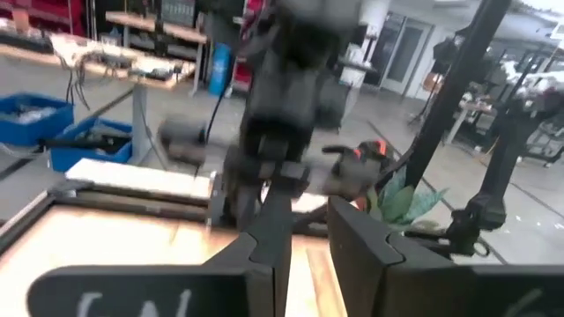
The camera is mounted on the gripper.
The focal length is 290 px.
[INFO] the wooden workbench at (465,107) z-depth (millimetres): 4810
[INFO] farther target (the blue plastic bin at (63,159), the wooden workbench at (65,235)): blue plastic bin
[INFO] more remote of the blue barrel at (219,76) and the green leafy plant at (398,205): blue barrel
